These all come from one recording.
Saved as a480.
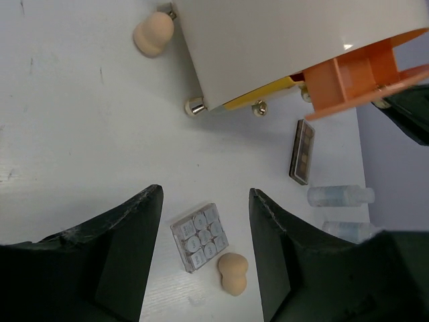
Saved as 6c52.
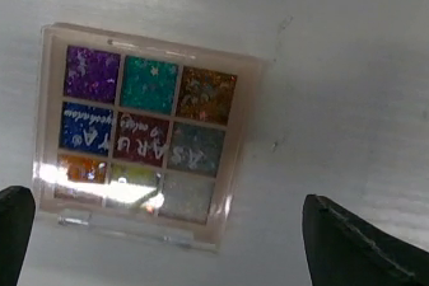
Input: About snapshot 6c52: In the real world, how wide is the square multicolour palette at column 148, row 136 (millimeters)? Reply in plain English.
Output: I'd estimate 72 mm.
